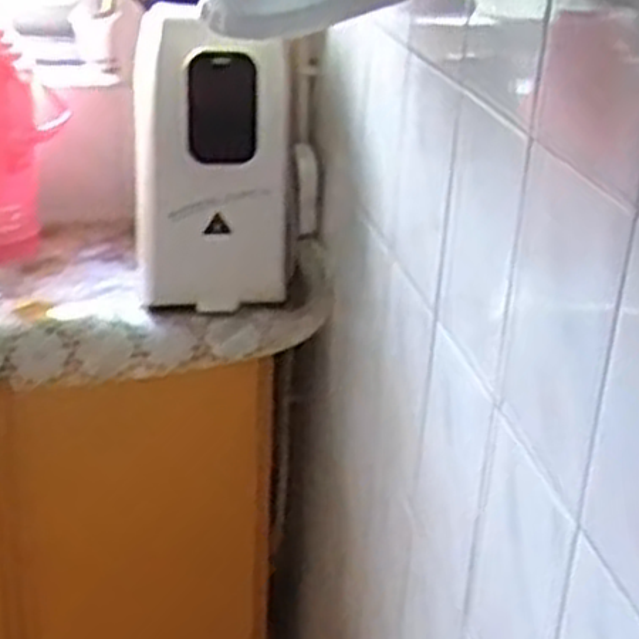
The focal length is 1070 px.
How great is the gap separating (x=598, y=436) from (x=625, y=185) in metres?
0.142

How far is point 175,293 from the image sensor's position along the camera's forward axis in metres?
1.316

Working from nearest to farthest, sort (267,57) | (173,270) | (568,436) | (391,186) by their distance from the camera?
(568,436) → (391,186) → (267,57) → (173,270)

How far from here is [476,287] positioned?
0.795 metres

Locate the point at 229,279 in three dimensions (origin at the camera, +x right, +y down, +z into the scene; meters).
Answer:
(-0.111, -0.050, 1.311)

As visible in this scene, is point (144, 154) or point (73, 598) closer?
point (144, 154)

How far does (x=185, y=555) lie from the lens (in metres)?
1.437

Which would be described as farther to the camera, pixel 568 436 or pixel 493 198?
pixel 493 198

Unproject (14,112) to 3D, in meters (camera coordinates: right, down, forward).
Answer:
(-0.399, -0.271, 1.386)

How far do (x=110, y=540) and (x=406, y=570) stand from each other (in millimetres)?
548

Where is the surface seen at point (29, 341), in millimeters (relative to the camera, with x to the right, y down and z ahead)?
(-347, 26, 1276)

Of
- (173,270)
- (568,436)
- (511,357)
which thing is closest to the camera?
(568,436)

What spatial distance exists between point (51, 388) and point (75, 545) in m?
0.241

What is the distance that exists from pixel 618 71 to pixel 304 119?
794mm

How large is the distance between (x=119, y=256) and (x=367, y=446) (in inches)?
21.84

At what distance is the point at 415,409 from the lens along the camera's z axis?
963 mm

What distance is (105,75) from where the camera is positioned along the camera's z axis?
1.650 metres

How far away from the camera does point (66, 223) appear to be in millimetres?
1613

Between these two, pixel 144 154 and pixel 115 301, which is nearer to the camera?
pixel 144 154

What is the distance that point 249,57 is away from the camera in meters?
1.166

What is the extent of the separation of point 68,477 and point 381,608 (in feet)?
1.553

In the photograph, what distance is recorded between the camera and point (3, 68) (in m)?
1.352

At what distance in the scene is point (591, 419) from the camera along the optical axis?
61.4cm
